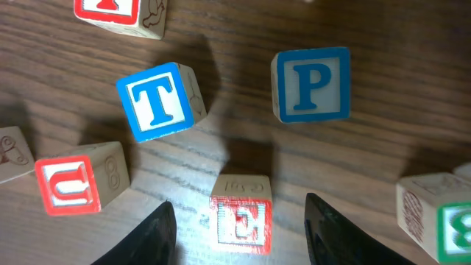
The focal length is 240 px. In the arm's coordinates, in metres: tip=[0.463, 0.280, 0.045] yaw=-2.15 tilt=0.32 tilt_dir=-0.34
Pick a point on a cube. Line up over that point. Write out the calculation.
Cube: at (310, 71)
Spot straight below the gripper: (235, 200)
Error right in the image ≈ 0.031 m
Error up in the image ≈ 0.060 m
Image right, in the arm's axes = (cos(yaw), sin(yaw)) = (cos(-2.15), sin(-2.15)) = (-0.547, -0.837)
Image up, in the arm's axes = (-sin(yaw), cos(yaw)) = (0.837, -0.547)
Move = error right × image right + error up × image up = 0.031 × (-0.547, -0.837) + 0.060 × (0.837, -0.547) = (0.033, -0.059) m
New position = tip + move = (0.463, 0.280) + (0.033, -0.059) = (0.496, 0.221) m
Distance to move = √(0.033² + (-0.059)²) = 0.068 m
Already lined up (within 0.02 m)? 0.068 ≥ 0.02, so no
